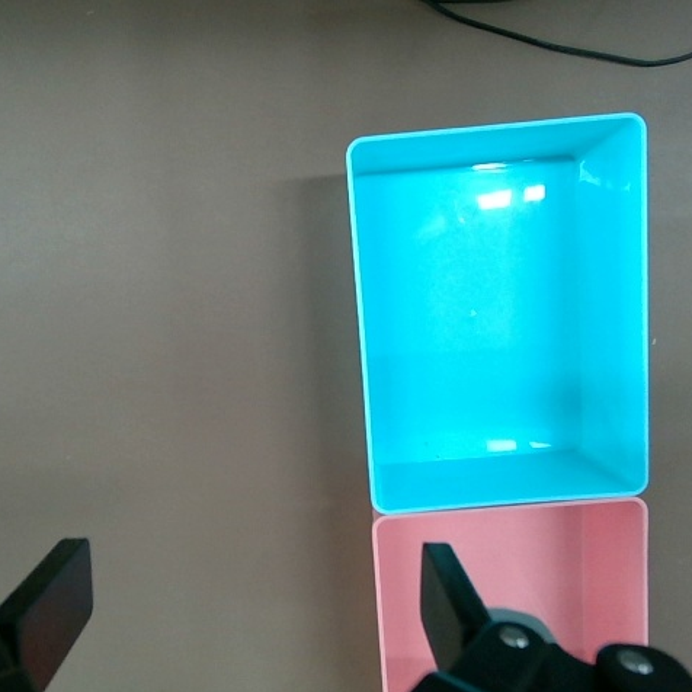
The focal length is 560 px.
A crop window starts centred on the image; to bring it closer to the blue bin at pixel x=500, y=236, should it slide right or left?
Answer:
Right.
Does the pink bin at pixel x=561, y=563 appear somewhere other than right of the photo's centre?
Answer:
No.
